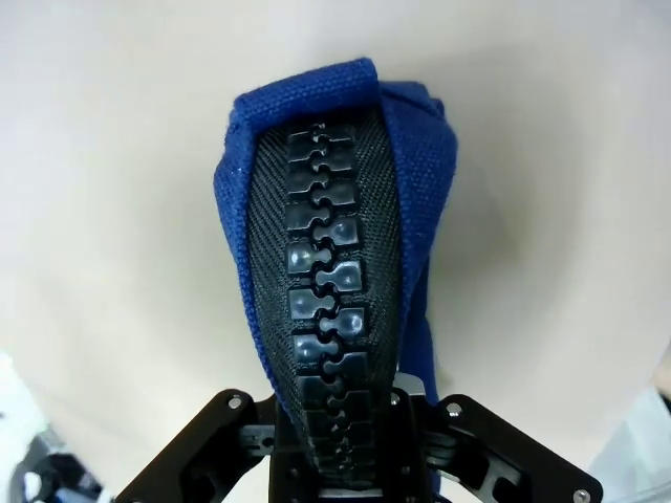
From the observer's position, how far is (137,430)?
30.6cm

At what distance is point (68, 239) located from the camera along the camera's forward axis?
0.202m

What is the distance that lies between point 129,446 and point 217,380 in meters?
0.195

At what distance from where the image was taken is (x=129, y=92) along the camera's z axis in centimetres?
15.4

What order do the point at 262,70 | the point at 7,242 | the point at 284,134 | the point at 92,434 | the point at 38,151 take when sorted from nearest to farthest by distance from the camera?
1. the point at 284,134
2. the point at 262,70
3. the point at 38,151
4. the point at 7,242
5. the point at 92,434

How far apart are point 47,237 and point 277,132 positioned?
224mm

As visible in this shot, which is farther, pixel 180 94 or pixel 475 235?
pixel 475 235

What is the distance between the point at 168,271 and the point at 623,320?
28.0cm

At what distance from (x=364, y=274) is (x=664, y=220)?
0.203m

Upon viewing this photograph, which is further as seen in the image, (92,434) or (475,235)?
(92,434)

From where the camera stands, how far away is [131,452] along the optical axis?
0.334m

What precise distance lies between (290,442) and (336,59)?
139mm

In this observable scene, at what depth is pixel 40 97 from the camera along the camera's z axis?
155 mm

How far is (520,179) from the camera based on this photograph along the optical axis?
15.9 cm

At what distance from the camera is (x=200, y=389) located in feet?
0.840

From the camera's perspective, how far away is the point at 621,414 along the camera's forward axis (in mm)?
238

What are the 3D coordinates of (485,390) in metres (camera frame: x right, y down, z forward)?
(0.099, 0.086, 0.229)

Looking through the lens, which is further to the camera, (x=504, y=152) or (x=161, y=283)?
(x=161, y=283)

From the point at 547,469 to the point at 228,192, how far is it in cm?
9.4

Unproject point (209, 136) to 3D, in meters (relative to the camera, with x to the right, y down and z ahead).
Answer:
(-0.058, -0.057, 0.163)

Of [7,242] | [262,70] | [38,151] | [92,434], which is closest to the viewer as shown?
[262,70]

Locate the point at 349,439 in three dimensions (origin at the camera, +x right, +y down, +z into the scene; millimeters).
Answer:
(3, 36, 71)

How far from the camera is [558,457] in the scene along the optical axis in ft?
0.240
